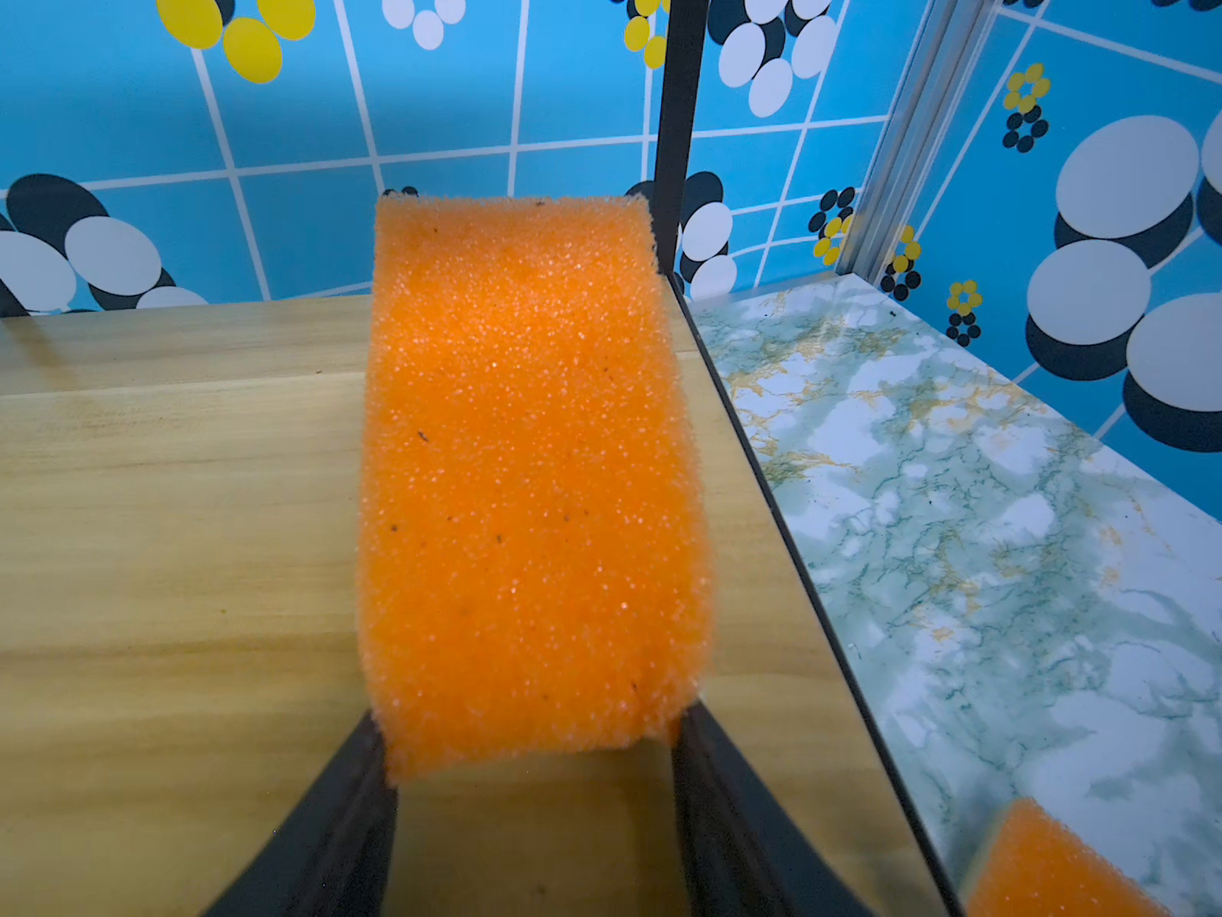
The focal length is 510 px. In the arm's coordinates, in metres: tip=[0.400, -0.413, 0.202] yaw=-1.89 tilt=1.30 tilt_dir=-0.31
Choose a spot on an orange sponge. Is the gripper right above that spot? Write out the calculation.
Orange sponge: at (531, 476)
Going straight down, the gripper lands at: (531, 723)
Gap right in the picture: about 0.000 m
Gap up in the picture: about 0.032 m
Picture right, in the arm's axes = (cos(yaw), sin(yaw)) = (cos(-1.89), sin(-1.89)) = (-0.314, -0.949)
Picture up, in the arm's axes = (-sin(yaw), cos(yaw)) = (0.949, -0.314)
Move = gap right * picture right + gap up * picture up = 0.000 * (-0.314, -0.949) + 0.032 * (0.949, -0.314) = (0.030, -0.010) m
New position = tip + move = (0.400, -0.413) + (0.030, -0.010) = (0.430, -0.423) m
Distance to move = sqrt(0.030^2 + (-0.010)^2) = 0.032 m
Lined up (within 0.02 m)? 0.032 >= 0.02, so no
